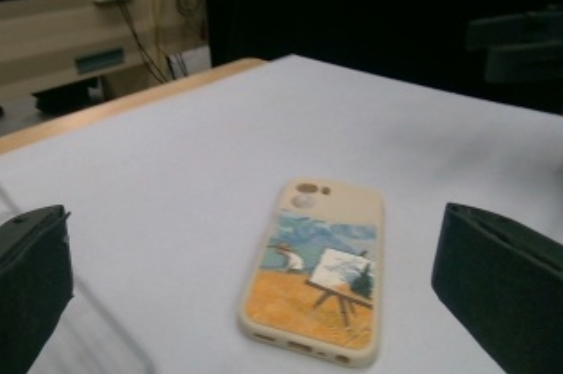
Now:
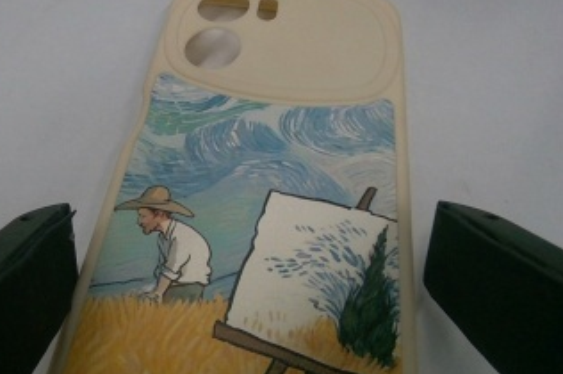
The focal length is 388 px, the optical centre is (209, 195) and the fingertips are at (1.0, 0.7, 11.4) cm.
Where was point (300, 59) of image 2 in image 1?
[339, 208]
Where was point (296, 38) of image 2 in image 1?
[338, 201]
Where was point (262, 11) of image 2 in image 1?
[323, 191]
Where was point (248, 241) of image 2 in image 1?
[317, 260]
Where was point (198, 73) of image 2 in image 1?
[298, 210]
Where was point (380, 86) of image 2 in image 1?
[372, 220]
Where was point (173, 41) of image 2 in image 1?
[286, 198]
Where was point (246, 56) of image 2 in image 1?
[317, 205]
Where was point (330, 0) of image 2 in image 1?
[353, 190]
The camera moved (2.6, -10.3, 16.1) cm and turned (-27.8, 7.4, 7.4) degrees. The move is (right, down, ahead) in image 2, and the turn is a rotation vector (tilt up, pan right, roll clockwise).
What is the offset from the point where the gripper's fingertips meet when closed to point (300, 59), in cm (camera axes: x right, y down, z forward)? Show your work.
Same point in image 1: (339, 208)
Lens distortion: small
Without the rotation = (339, 208) rotated by (27.8, -7.4, -7.4) degrees = (284, -6)
Disparity in y = -6 - 59 = -65 px
Pixels from centre = -6 - 195 = -201 px
Depth = (focal length * move down - pixels from centre * move ahead) / disparity = (388 * (-10.3) - (-201) * 16.1) / (-65) = (-3996.4 - (-3236.1)) / (-65) = -760.3 / (-65) = 11.7 cm
Right of the camera = (x - centre x) * depth / focal length = (300 - 209) * 11.7 / 388 = 2.7 cm
Down from the camera = (y - centre y) * depth / focal length = (59 - 195) * 11.7 / 388 = -4.1 cm
From the fingertips = (right, down, depth) - fingertips = (2.7, -4.1, 11.7) - (1.0, 0.7, 11.4) = (1.7, -4.8, 0.3) cm
Would closing now pinch that exact spot? no
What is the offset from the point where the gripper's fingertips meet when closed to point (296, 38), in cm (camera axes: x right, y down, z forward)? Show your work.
Same point in image 1: (338, 201)
Lens distortion: small
Without the rotation = (338, 201) rotated by (27.8, -7.4, -7.4) degrees = (283, -14)
Disparity in y = -14 - 38 = -52 px
Pixels from centre = -14 - 195 = -209 px
Depth = (focal length * move down - pixels from centre * move ahead) / disparity = (388 * (-10.3) - (-209) * 16.1) / (-52) = (-3996.4 - (-3364.9)) / (-52) = -631.5 / (-52) = 12.1 cm
Right of the camera = (x - centre x) * depth / focal length = (296 - 209) * 12.1 / 388 = 2.7 cm
Down from the camera = (y - centre y) * depth / focal length = (38 - 195) * 12.1 / 388 = -4.9 cm
From the fingertips = (right, down, depth) - fingertips = (2.7, -4.9, 12.1) - (1.0, 0.7, 11.4) = (1.7, -5.6, 0.7) cm
Would closing now pinch that exact spot? no
